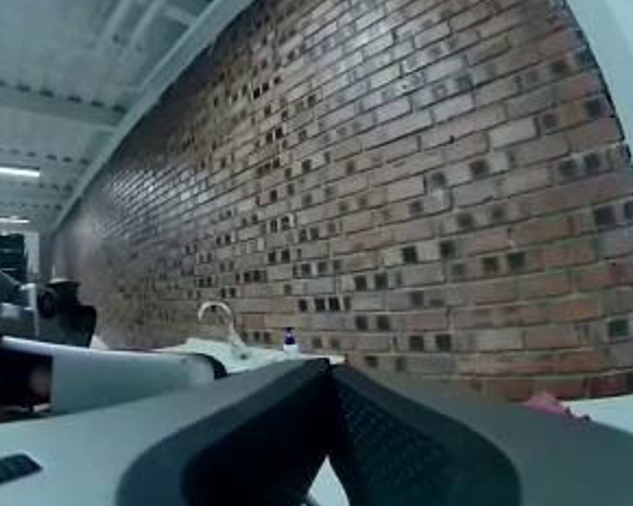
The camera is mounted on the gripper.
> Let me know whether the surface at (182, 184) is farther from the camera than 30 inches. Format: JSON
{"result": true}
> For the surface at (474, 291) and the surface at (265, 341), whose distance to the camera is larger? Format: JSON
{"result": "surface at (265, 341)"}
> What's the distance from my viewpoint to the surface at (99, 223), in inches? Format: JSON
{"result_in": 117.7}
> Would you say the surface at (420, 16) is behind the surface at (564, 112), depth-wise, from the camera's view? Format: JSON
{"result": true}
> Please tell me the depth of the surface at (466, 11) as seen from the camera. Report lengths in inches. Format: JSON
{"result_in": 28.2}
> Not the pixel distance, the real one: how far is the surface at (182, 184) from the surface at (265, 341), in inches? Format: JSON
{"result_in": 40.0}
